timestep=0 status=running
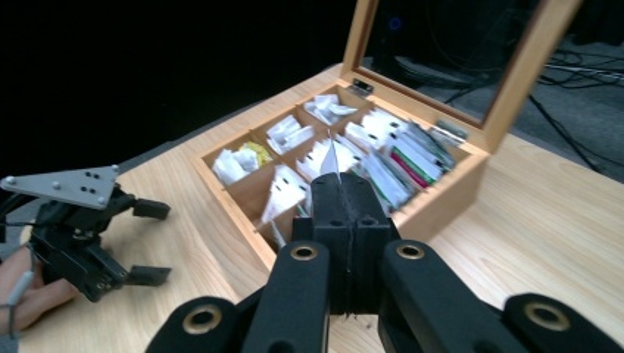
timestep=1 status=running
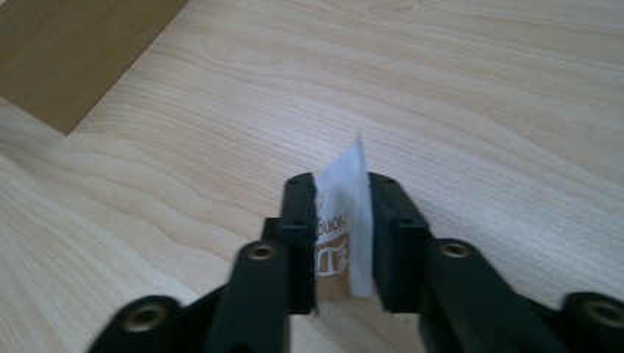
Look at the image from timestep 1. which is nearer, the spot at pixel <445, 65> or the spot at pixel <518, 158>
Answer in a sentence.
Between the spot at pixel <445, 65> and the spot at pixel <518, 158>, the one more in the foreground is the spot at pixel <518, 158>.
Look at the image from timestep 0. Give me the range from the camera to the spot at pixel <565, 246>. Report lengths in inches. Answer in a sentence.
In camera coordinates, the spot at pixel <565, 246> has a depth of 12.1 in.
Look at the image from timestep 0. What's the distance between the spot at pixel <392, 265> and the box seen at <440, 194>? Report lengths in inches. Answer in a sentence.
The real-world distance between the spot at pixel <392, 265> and the box seen at <440, 194> is approximately 9.4 in.
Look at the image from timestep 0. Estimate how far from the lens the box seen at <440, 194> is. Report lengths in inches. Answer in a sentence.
Along the camera's viewing axis, the box seen at <440, 194> is 11.2 in out.
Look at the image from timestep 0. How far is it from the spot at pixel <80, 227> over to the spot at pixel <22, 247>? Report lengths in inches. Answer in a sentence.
Going straight from the spot at pixel <80, 227> to the spot at pixel <22, 247> covers 1.9 in.
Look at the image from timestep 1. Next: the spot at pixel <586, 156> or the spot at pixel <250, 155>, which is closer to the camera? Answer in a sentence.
Out of the spot at pixel <586, 156> and the spot at pixel <250, 155>, closest to the camera is the spot at pixel <586, 156>.
